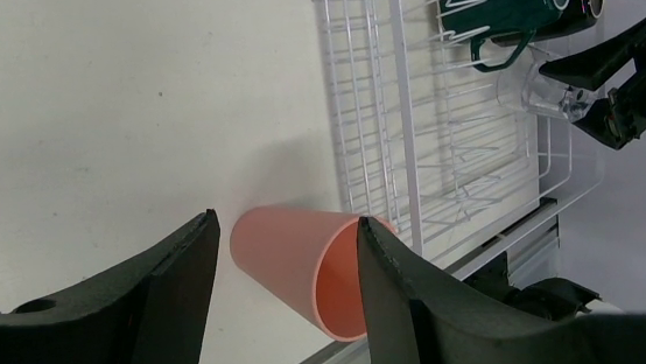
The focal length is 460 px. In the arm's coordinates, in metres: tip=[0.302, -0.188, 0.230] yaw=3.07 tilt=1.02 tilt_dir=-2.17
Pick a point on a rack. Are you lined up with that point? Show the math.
Rack: at (382, 62)
Going straight down, the gripper lands at: (98, 180)
Offset right in the picture ≈ 0.289 m
Offset up in the picture ≈ 0.117 m
Picture right, in the arm's axes = (cos(yaw), sin(yaw)) = (cos(3.07), sin(3.07)) = (-0.997, 0.072)
Picture up, in the arm's axes = (-sin(yaw), cos(yaw)) = (-0.072, -0.997)
Move = offset right · picture right + offset up · picture up = 0.289 · (-0.997, 0.072) + 0.117 · (-0.072, -0.997) = (-0.297, -0.096) m
Goal = tip + move = (0.302, -0.188) + (-0.297, -0.096) = (0.005, -0.284) m
Length of the move = √((-0.297)² + (-0.096)²) = 0.312 m
Lined up (within 0.02 m)? 0.312 ≥ 0.02, so no
